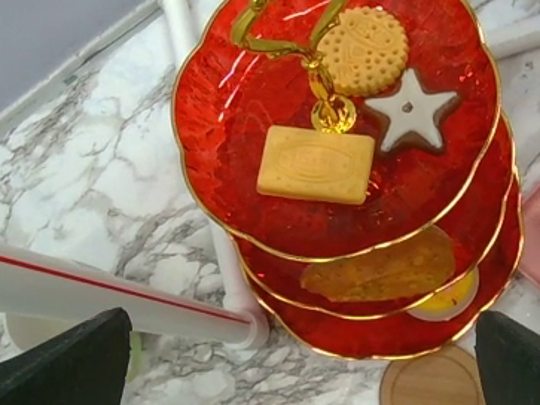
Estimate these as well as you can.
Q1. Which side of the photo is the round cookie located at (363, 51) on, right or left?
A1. right

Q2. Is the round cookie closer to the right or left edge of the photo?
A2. right

